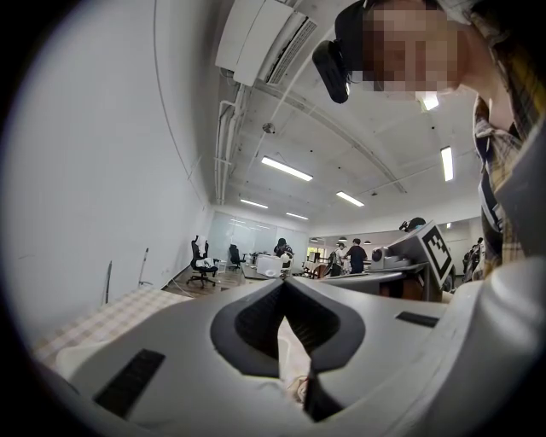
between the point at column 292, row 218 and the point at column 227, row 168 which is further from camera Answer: The point at column 292, row 218
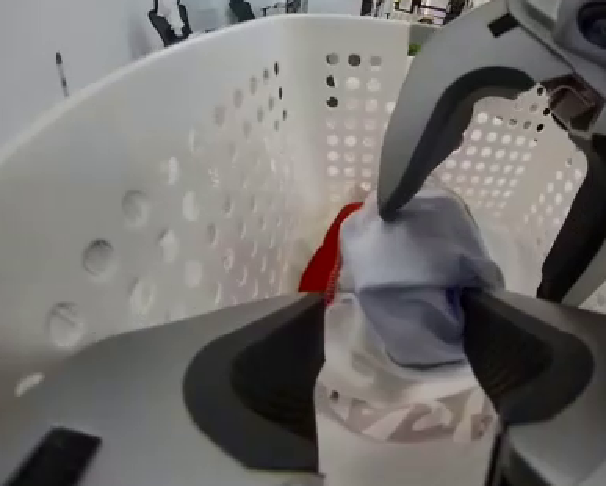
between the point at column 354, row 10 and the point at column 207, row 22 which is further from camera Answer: The point at column 207, row 22
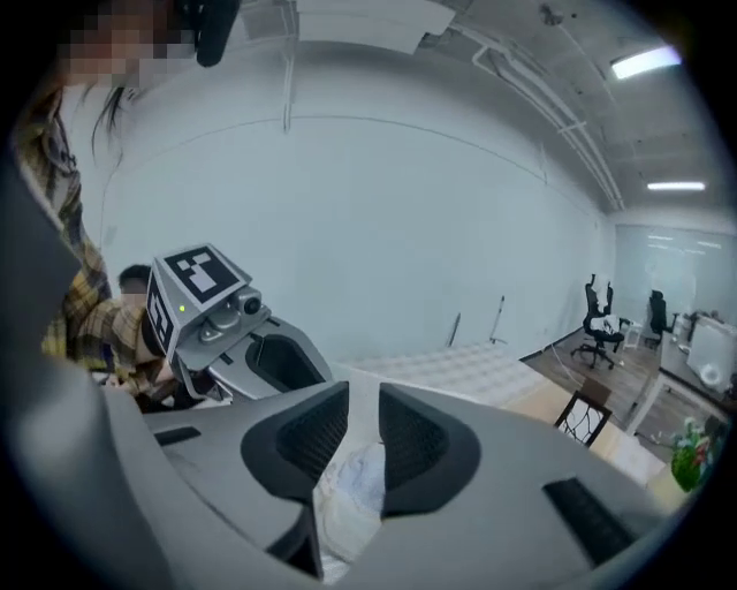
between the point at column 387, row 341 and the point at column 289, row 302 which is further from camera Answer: The point at column 387, row 341
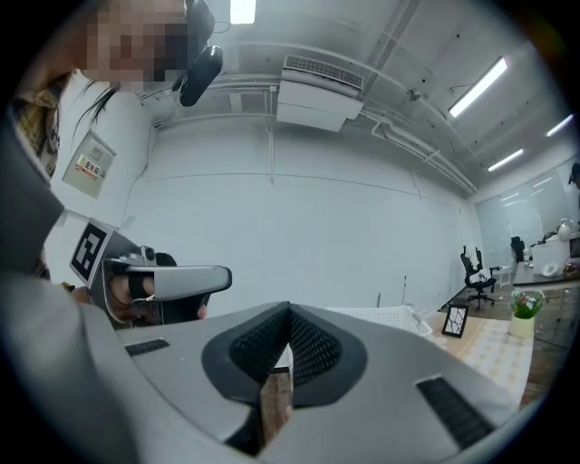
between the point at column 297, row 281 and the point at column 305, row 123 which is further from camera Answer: The point at column 305, row 123
